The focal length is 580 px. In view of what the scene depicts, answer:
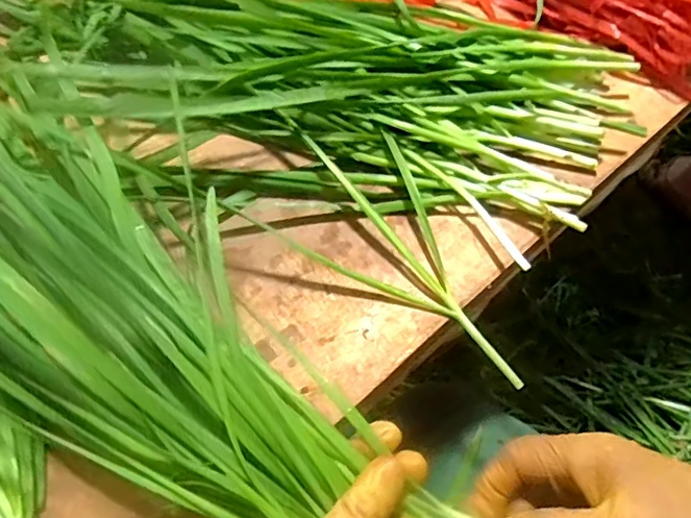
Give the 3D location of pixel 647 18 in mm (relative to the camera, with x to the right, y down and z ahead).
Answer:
(210, -165, 383)

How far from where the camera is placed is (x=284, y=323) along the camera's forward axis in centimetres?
35.1

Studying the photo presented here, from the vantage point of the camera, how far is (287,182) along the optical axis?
39.0cm

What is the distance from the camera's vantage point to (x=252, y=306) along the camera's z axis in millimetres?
358

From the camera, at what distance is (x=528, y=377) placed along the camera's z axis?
31.20 inches

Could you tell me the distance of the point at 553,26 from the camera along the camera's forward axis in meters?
0.435

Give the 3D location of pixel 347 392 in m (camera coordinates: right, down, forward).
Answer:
(0.004, 0.075, 0.323)

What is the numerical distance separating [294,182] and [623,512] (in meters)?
0.269

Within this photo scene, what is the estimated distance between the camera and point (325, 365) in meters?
0.335

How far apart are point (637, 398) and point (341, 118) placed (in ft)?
1.670

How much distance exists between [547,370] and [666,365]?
0.522 feet

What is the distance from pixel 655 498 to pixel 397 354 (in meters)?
0.149

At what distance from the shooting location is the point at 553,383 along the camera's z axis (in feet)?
2.336

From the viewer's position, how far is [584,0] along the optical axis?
406mm

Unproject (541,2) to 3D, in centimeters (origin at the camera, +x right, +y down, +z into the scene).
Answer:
(14.9, -19.0, 42.6)

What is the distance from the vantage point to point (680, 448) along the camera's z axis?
585 mm
